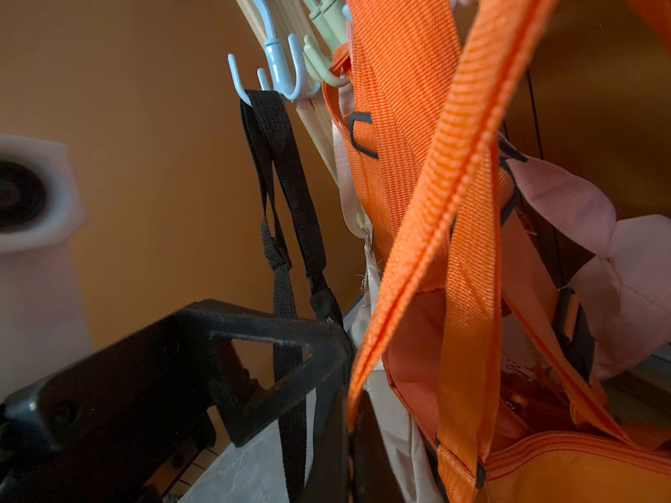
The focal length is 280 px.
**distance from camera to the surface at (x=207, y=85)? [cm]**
~51.4 cm

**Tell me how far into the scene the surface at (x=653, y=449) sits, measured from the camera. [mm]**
~187 mm

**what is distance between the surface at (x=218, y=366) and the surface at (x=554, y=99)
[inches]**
~14.5 in

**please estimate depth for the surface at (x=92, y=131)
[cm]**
~45.4 cm

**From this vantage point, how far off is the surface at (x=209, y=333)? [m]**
~0.135 m

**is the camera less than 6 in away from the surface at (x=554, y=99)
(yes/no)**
No

